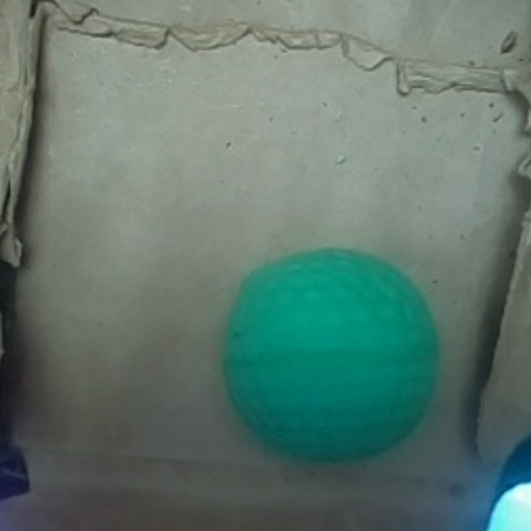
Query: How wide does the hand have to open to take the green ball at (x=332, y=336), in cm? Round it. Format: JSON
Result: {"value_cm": 4}
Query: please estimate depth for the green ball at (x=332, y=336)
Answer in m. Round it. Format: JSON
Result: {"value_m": 0.11}
